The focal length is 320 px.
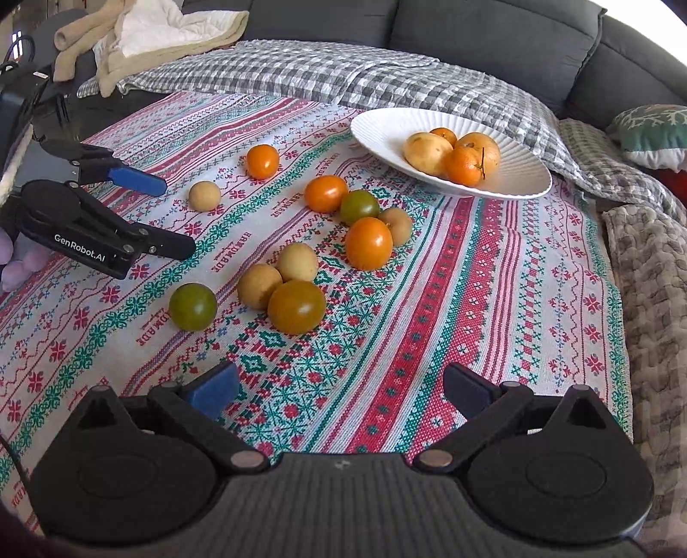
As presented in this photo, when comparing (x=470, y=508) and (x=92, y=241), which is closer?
(x=470, y=508)

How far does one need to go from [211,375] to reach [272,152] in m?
0.235

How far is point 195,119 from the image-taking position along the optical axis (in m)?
0.402

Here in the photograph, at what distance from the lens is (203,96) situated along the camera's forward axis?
1.625ft

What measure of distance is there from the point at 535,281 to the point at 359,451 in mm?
181

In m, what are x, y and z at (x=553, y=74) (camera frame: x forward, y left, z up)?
(0.549, -0.558, 0.569)

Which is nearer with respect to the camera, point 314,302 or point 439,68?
point 314,302

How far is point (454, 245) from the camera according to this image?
233mm

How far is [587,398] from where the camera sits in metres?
0.067

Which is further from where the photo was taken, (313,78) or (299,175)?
(313,78)

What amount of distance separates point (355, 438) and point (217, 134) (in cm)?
36.8

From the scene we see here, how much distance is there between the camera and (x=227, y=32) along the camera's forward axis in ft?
2.819

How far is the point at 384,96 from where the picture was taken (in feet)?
1.320

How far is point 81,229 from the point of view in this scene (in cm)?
12.5

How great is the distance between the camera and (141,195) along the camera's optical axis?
255 mm

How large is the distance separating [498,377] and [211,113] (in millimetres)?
514

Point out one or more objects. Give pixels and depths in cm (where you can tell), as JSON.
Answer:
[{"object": "beige blanket", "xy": [141, 38]}, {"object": "dull orange tomato", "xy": [296, 306], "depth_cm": 16.1}, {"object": "white plate", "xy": [519, 171], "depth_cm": 28.6}, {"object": "green tomato", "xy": [193, 306], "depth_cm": 15.8}]

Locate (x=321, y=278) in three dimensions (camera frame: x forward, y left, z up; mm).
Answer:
(200, 12, 8)
